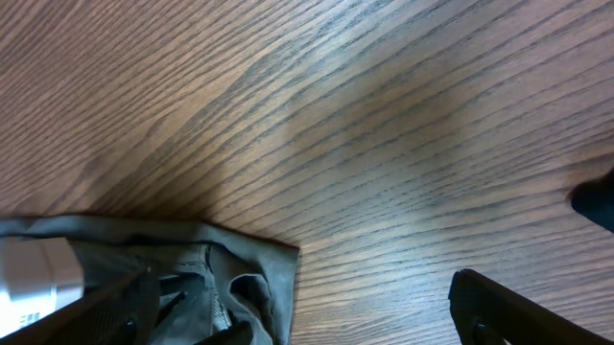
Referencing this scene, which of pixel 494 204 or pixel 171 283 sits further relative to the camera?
pixel 171 283

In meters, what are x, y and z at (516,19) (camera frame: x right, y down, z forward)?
(0.099, -0.071, 0.144)

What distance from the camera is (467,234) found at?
0.184 m

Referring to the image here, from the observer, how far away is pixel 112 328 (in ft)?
0.242

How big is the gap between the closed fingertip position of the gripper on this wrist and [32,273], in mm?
109

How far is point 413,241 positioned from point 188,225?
0.156 metres

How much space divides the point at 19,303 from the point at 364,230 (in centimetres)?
16.7

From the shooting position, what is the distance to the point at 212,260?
0.724 feet

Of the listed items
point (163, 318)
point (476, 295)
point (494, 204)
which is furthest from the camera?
point (163, 318)

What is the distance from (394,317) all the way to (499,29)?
18.7cm

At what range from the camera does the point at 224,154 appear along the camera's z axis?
0.673 ft

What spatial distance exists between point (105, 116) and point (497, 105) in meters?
0.246

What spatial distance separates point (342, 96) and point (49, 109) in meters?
0.216

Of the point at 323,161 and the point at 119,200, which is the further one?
the point at 119,200

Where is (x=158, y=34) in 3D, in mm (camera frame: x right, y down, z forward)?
(-88, -83, 188)

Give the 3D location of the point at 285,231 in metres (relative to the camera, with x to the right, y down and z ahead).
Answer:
(-0.013, 0.041, 0.214)

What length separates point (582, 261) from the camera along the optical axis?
174 millimetres

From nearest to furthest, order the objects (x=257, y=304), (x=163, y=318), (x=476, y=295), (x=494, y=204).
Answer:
(x=476, y=295) → (x=494, y=204) → (x=163, y=318) → (x=257, y=304)

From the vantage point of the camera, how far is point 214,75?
0.188 m

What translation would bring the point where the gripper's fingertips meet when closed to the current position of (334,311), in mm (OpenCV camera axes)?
(22, 68, 133)

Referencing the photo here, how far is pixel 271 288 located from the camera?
0.745 ft

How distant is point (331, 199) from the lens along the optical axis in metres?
0.198

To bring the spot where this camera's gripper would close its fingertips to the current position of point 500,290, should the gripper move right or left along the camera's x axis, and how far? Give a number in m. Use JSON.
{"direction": "right", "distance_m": 0.048}

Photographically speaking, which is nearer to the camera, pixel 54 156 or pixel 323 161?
pixel 323 161

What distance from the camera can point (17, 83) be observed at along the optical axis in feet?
0.741

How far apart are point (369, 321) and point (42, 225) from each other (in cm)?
28.4

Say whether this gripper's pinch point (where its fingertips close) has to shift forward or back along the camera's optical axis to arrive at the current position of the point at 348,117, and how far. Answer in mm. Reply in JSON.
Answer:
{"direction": "forward", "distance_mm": 83}
